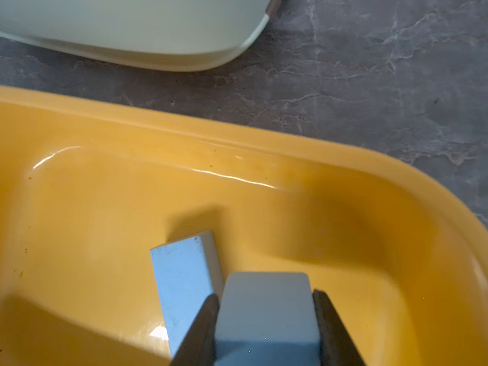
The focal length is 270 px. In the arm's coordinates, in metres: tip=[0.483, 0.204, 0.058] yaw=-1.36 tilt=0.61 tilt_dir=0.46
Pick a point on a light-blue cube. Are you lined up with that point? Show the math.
Light-blue cube: pixel (264, 330)
Spot straight below the gripper: (266, 306)
Gap right in the image ≈ 0.003 m
Gap up in the image ≈ 0.001 m
Image right, in the arm's axes = (cos(yaw), sin(yaw)) = (cos(-1.36), sin(-1.36)) = (0.209, -0.978)
Image up, in the arm's axes = (-sin(yaw), cos(yaw)) = (0.978, 0.209)
Move = gap right * image right + gap up * image up = 0.003 * (0.209, -0.978) + 0.001 * (0.978, 0.209) = (0.002, -0.003) m
New position = tip + move = (0.483, 0.204) + (0.002, -0.003) = (0.485, 0.201) m
Distance to move = sqrt(0.002^2 + (-0.003)^2) = 0.004 m
Lined up (within 0.02 m)? 0.004 < 0.02, so yes
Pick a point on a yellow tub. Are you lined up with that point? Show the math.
Yellow tub: pixel (179, 126)
Spot straight below the gripper: (266, 306)
Gap right in the image ≈ -0.023 m
Gap up in the image ≈ 0.056 m
Image right, in the arm's axes = (cos(yaw), sin(yaw)) = (cos(-1.36), sin(-1.36)) = (0.209, -0.978)
Image up, in the arm's axes = (-sin(yaw), cos(yaw)) = (0.978, 0.209)
Move = gap right * image right + gap up * image up = -0.023 * (0.209, -0.978) + 0.056 * (0.978, 0.209) = (0.050, 0.034) m
New position = tip + move = (0.483, 0.204) + (0.050, 0.034) = (0.533, 0.238) m
Distance to move = sqrt(0.050^2 + 0.034^2) = 0.060 m
Lined up (within 0.02 m)? 0.060 >= 0.02, so no
